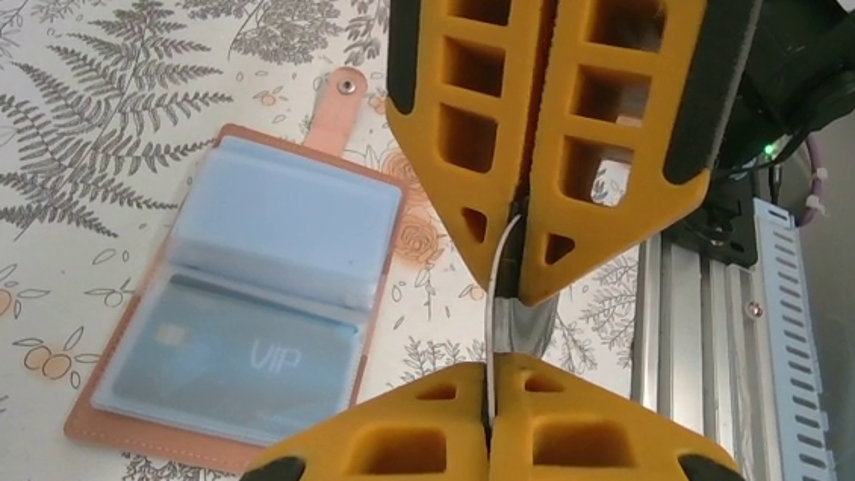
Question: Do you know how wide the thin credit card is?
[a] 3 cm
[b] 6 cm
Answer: [b]

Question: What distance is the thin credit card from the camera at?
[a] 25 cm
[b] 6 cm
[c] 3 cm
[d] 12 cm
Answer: [a]

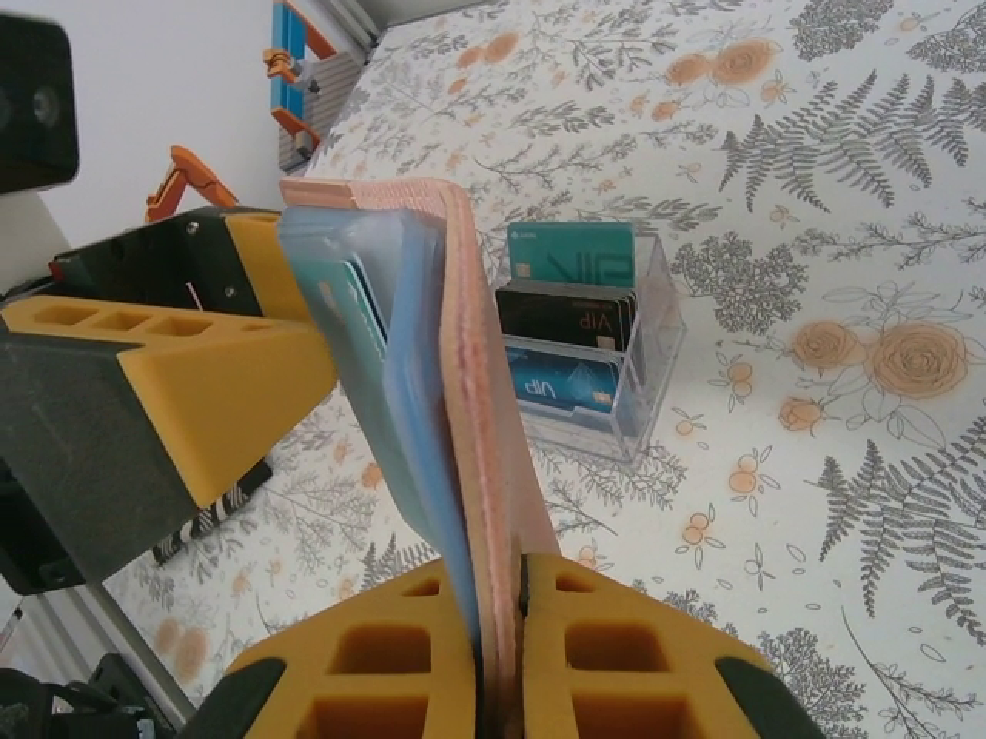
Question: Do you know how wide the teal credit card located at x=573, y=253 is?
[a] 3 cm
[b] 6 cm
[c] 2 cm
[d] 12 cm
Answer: [a]

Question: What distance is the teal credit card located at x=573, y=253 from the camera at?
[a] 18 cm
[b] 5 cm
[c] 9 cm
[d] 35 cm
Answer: [d]

